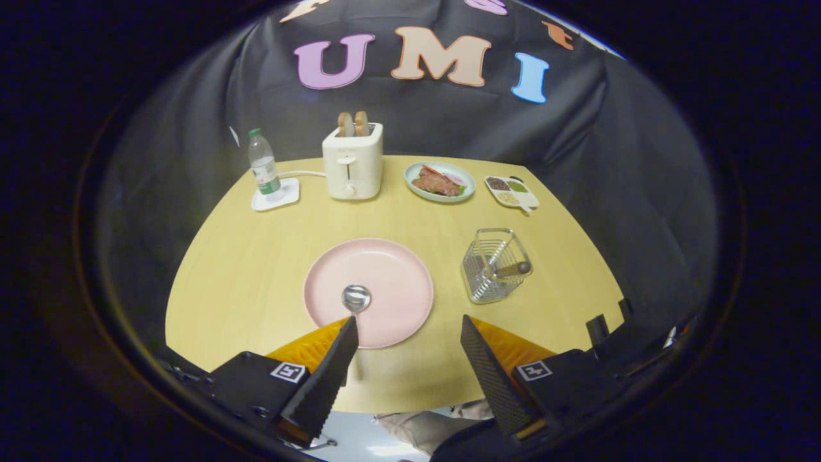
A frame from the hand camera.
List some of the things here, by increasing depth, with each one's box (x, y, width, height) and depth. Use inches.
1. metal spoon: [341, 284, 30, 30]; 11.8 in
2. pink plate: [303, 238, 131, 110]; 13.1 in
3. metal wire basket: [462, 228, 70, 76]; 13.9 in
4. green plastic bottle: [248, 128, 33, 66]; 14.0 in
5. white toaster: [322, 123, 62, 77]; 15.6 in
6. bread slice: [337, 112, 18, 25]; 15.7 in
7. bread slice: [355, 111, 15, 26]; 16.2 in
8. sliced meat: [412, 169, 49, 27]; 20.6 in
9. white divided tray: [484, 176, 55, 38]; 22.4 in
10. light blue plate: [404, 161, 72, 42]; 22.8 in

